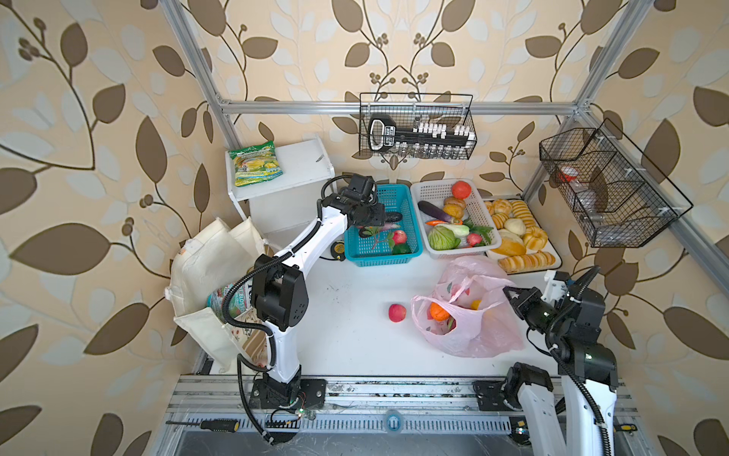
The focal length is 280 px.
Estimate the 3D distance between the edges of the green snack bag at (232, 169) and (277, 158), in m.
0.127
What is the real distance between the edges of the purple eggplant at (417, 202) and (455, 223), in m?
0.179
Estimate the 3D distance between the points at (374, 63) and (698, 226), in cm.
88.4
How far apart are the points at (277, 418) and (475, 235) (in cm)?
84.0
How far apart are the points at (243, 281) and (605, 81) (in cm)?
112.1
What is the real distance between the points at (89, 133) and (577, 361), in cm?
98.0
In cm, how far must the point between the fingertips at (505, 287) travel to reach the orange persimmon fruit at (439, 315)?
21.2
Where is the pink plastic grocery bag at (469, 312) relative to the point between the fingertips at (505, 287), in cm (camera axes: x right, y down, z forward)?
-10.8, 5.5, -3.8
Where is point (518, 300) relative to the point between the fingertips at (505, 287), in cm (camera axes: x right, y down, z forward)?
-2.1, 0.7, -10.4
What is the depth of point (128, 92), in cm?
61.7
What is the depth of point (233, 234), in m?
0.765
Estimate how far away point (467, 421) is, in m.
0.717
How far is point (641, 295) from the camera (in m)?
0.731
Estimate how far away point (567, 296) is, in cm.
54.3
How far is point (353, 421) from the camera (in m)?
0.717
